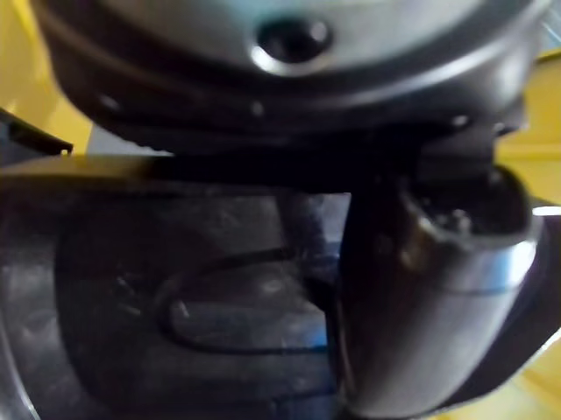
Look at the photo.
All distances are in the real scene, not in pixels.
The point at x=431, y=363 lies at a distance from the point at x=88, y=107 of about 0.093 m.
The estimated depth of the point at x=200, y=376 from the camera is 0.102 m.
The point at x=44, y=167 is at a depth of 0.068 m.
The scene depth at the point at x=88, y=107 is 0.051 m.
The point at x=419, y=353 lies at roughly 0.063 m from the camera.
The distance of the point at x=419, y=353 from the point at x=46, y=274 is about 0.109 m.
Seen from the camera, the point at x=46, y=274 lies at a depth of 0.080 m.
